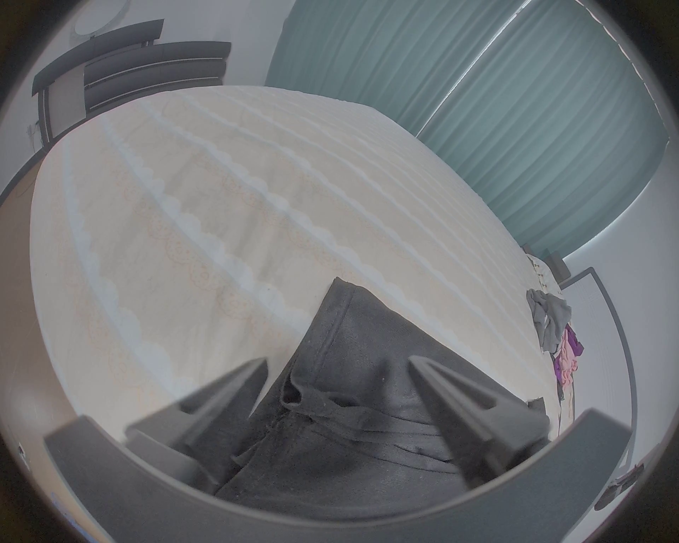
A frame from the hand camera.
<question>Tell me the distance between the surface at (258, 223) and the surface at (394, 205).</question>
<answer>8.0 inches</answer>
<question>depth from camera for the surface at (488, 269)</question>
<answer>13.3 inches</answer>
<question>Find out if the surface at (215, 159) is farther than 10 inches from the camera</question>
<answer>no</answer>
